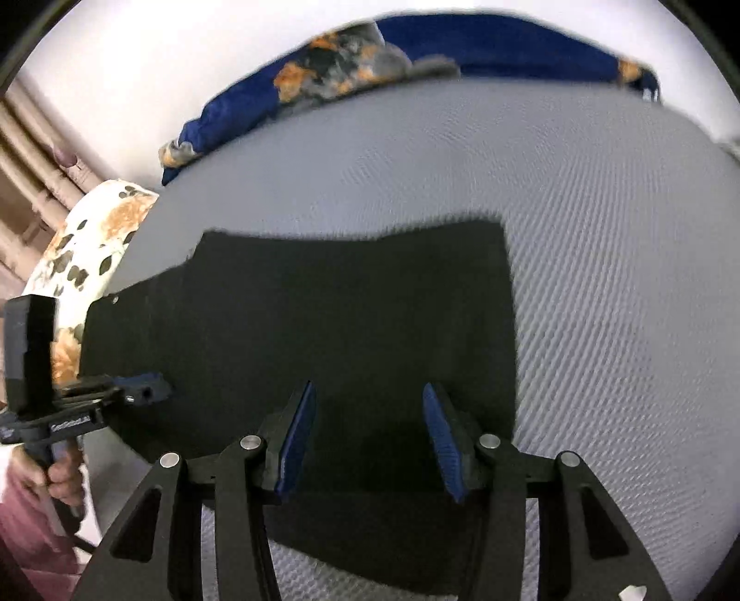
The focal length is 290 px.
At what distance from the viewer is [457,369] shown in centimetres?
13.1

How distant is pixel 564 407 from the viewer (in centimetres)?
11.9

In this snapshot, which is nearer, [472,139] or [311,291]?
[311,291]

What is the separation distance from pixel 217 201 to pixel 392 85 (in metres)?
0.31

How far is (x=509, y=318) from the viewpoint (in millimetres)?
144

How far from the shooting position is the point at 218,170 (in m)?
0.40

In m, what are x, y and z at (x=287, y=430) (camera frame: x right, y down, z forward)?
(-0.024, 0.034, 0.077)

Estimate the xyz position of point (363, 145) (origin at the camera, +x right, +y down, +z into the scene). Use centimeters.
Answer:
(-0.5, -18.2, 27.0)

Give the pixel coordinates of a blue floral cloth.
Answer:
(416, 51)

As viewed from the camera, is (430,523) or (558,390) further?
(558,390)

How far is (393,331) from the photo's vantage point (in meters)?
0.15

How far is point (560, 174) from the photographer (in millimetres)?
175

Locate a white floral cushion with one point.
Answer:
[88, 250]

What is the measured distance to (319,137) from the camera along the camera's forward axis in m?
0.32

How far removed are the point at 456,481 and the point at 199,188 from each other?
1.749 ft

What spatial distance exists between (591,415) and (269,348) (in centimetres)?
19.8

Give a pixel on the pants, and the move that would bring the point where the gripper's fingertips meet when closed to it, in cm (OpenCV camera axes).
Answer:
(347, 315), offset (-1.3, -3.6, 3.6)

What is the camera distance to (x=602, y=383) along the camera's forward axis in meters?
0.11

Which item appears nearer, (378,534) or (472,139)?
(378,534)

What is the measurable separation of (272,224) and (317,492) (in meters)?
0.24
